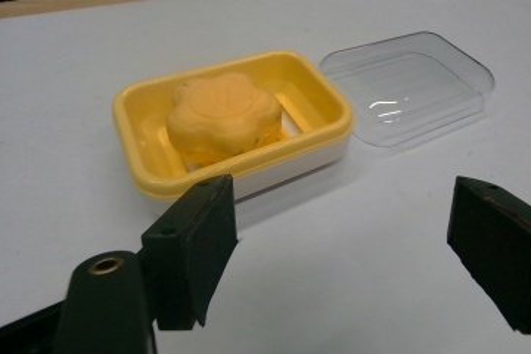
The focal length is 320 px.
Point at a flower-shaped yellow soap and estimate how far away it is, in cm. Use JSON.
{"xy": [223, 121], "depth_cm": 16.7}
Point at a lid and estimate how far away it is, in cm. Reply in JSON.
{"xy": [412, 83], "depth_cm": 28.1}
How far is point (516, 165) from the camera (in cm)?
22.8
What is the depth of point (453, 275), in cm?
17.3
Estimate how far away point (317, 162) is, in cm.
19.6
